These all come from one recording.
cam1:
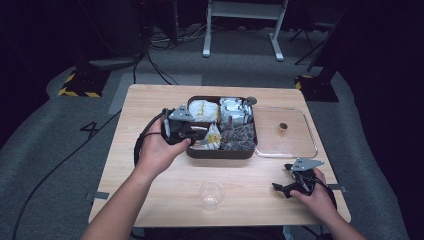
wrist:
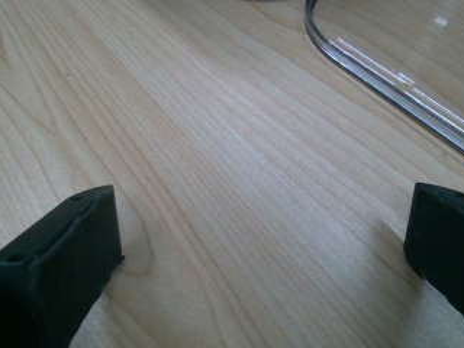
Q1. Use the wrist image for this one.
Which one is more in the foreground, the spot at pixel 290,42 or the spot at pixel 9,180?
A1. the spot at pixel 9,180

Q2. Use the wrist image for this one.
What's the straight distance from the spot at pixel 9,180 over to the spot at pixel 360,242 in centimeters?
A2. Around 12.0 centimeters, point to point.

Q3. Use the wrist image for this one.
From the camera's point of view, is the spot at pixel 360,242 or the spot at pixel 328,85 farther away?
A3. The spot at pixel 328,85 is the farther one.

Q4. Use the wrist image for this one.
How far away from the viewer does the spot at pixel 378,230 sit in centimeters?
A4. 10.1 centimeters, roughly.

